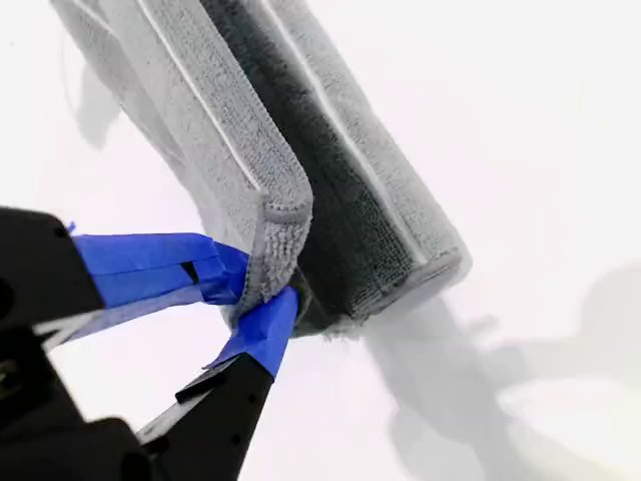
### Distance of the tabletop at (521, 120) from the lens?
around 6.6 inches

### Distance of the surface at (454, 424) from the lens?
around 8.3 inches

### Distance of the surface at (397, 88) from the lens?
around 7.6 inches

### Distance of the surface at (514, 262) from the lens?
around 7.2 inches

